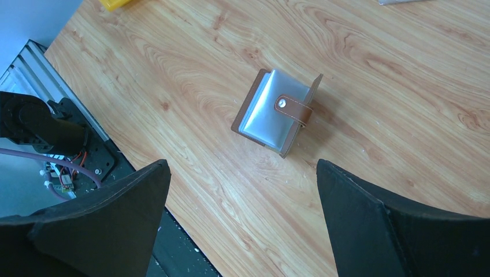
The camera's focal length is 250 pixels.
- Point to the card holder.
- (271, 115)
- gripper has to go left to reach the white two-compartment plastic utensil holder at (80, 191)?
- Not in view
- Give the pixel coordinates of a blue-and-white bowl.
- Can't see any blue-and-white bowl
